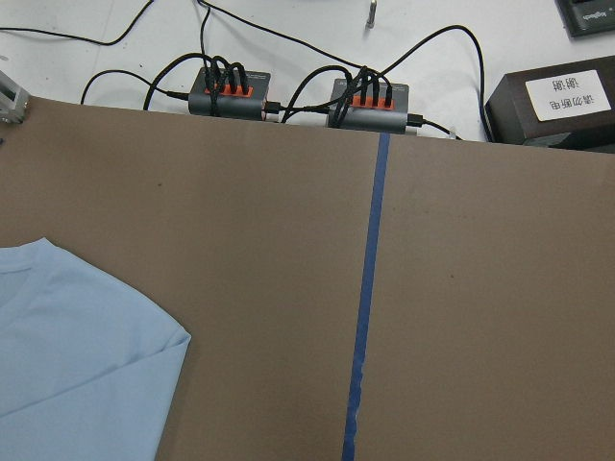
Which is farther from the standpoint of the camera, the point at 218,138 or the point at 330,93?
the point at 330,93

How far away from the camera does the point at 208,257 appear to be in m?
0.425

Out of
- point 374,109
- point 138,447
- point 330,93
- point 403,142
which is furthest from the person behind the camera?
point 330,93

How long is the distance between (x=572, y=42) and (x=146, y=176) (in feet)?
1.811

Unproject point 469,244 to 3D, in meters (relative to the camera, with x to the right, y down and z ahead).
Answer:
(0.150, 0.014, 0.414)

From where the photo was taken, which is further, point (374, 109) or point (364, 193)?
point (374, 109)

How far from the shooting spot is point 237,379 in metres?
0.396

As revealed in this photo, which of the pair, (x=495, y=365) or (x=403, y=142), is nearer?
(x=495, y=365)

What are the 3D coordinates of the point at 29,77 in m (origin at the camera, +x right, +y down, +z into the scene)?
(-0.382, -0.208, 0.605)

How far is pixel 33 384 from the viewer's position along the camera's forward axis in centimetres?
40.4

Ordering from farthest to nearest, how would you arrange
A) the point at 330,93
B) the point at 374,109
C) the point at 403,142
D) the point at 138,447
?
the point at 330,93 → the point at 374,109 → the point at 403,142 → the point at 138,447

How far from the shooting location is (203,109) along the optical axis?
0.545 m

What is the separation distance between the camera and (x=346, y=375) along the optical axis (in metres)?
0.391

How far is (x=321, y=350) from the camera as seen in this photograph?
1.305ft

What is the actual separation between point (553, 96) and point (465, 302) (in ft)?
0.845

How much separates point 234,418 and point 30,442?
0.184 metres

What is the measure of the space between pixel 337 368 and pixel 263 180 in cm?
19.2

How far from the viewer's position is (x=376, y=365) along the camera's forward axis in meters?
0.392

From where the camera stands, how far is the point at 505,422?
1.230 ft

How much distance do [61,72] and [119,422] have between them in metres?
0.471

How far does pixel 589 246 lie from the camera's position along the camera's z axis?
0.408 metres

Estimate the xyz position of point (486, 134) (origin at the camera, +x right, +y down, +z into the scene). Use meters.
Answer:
(0.219, -0.116, 0.547)

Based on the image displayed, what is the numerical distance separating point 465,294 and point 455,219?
0.232 ft
